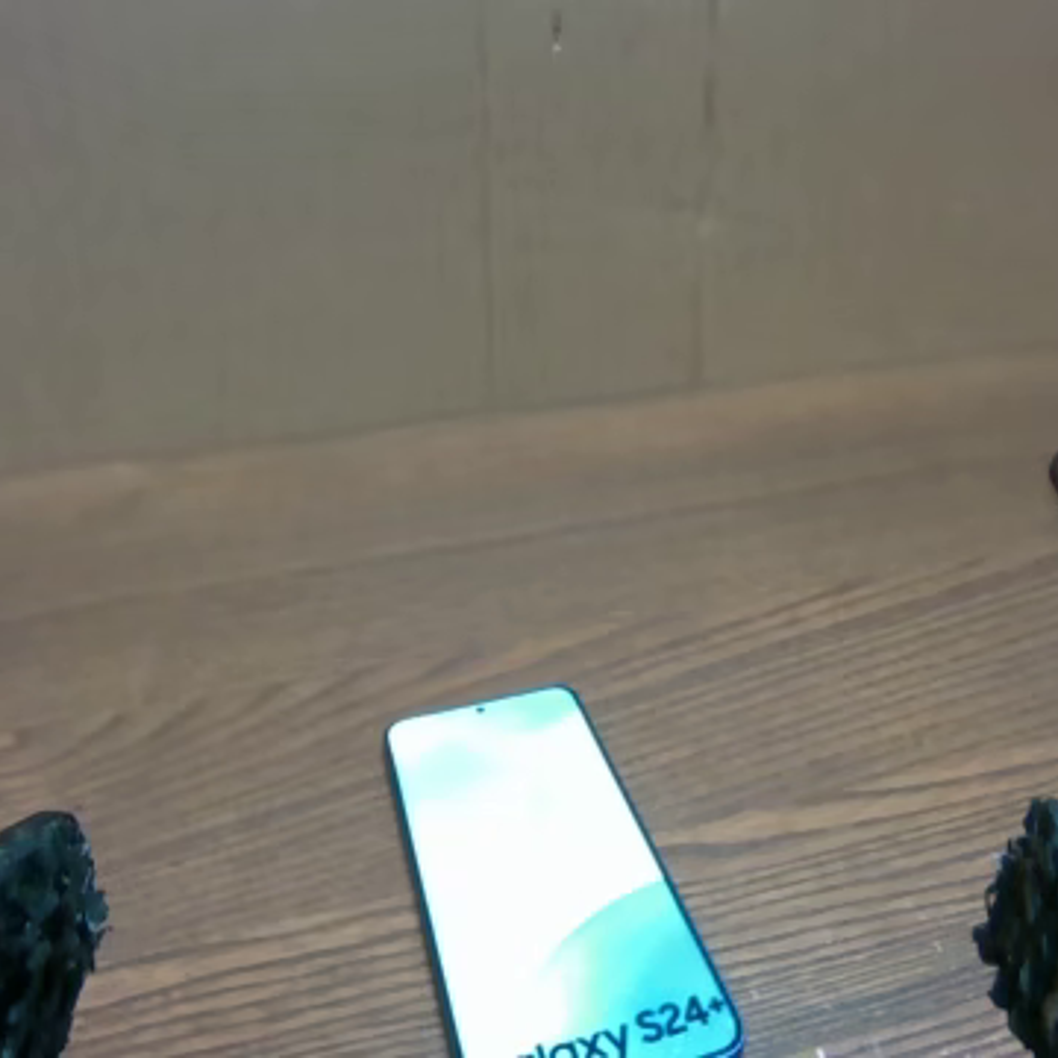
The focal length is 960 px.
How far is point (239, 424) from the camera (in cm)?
58.6
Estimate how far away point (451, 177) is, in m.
0.558
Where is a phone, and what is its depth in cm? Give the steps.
Location: (577, 974)
Endpoints: (426, 918), (661, 866)
Span in the image = √((661 − 426)² + (918 − 866)²) = 241 px
True span ≈ 7.3 cm
Depth = focal length × true span ÷ span in the image = 960 × 7.3 ÷ 241 = 29.1 cm
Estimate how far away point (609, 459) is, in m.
0.570
